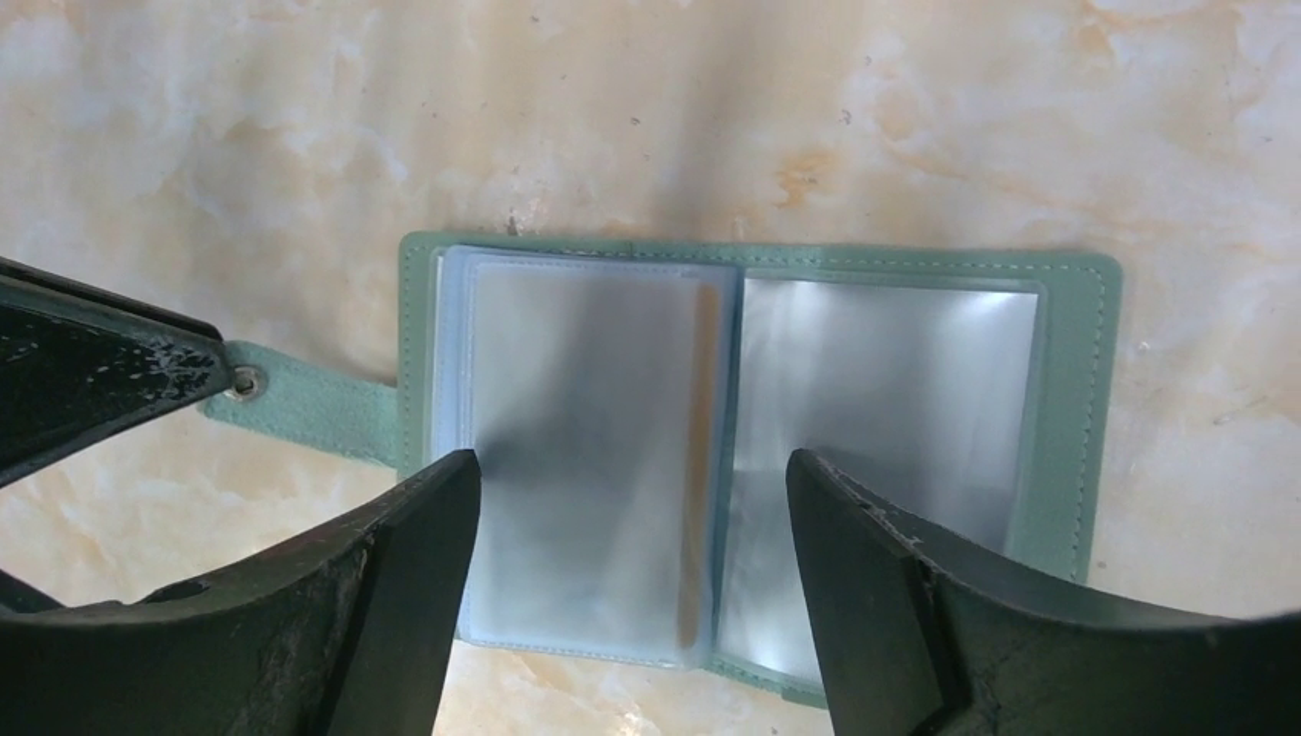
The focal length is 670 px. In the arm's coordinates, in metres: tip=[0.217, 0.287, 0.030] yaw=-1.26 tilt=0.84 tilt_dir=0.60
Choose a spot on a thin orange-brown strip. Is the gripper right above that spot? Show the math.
Thin orange-brown strip: at (700, 460)
Spot straight below the gripper: (638, 460)
Offset right in the picture ≈ 0.014 m
Offset up in the picture ≈ 0.001 m
Picture right, in the arm's axes = (cos(yaw), sin(yaw)) = (cos(-1.26), sin(-1.26)) = (0.306, -0.952)
Picture up, in the arm's axes = (-sin(yaw), cos(yaw)) = (0.952, 0.306)
Move = offset right × picture right + offset up × picture up = 0.014 × (0.306, -0.952) + 0.001 × (0.952, 0.306) = (0.005, -0.013) m
Target = tip + move = (0.217, 0.287) + (0.005, -0.013) = (0.222, 0.274) m
Distance to move = √(0.005² + (-0.013)²) = 0.014 m
Lined up (within 0.02 m)? 0.014 < 0.02, so yes
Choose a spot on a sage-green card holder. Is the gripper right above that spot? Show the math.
Sage-green card holder: at (1090, 382)
Spot straight below the gripper: (638, 460)
Offset right in the picture ≈ 0.094 m
Offset up in the picture ≈ 0.020 m
Picture right, in the arm's axes = (cos(yaw), sin(yaw)) = (cos(-1.26), sin(-1.26)) = (0.306, -0.952)
Picture up, in the arm's axes = (-sin(yaw), cos(yaw)) = (0.952, 0.306)
Move = offset right × picture right + offset up × picture up = 0.094 × (0.306, -0.952) + 0.020 × (0.952, 0.306) = (0.048, -0.083) m
Target = tip + move = (0.217, 0.287) + (0.048, -0.083) = (0.265, 0.204) m
Distance to move = √(0.048² + (-0.083)²) = 0.096 m
Lined up (within 0.02 m)? 0.096 ≥ 0.02, so no
